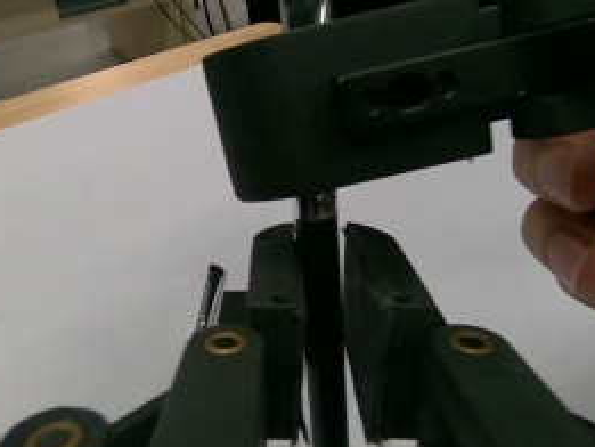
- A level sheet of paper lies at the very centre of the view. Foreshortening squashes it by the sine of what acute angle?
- 41 degrees
